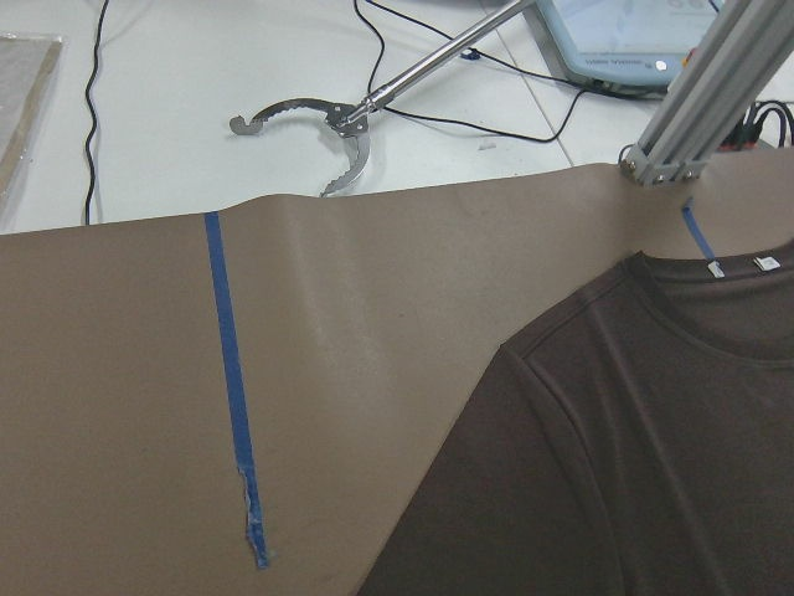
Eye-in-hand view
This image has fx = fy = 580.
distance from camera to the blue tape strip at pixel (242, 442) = 14.0 in
